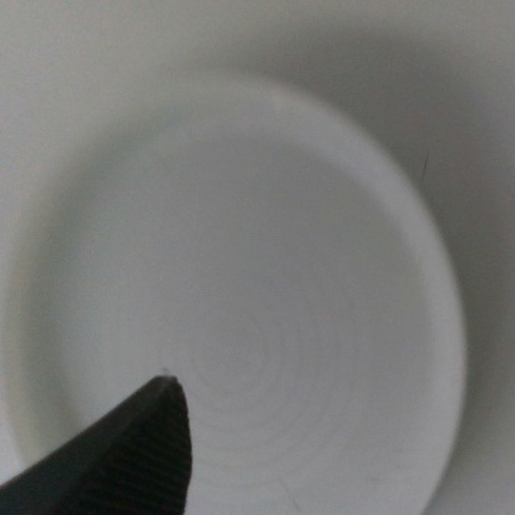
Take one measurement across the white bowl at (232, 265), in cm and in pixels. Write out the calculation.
True size ~ 18.1 cm
Opposite edges: (12, 295), (457, 295)
Size in the image = 457 - 12 = 445 px
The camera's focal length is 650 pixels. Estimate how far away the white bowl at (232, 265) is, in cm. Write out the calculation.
Depth = focal length * true size / size in the image = 650 * 18.1 / 445 = 26.4 cm
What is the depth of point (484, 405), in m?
0.23
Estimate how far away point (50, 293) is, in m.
0.27
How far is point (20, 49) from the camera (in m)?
0.30
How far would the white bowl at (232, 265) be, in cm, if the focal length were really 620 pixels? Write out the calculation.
Depth = focal length * true size / size in the image = 620 * 18.1 / 445 = 25.2 cm
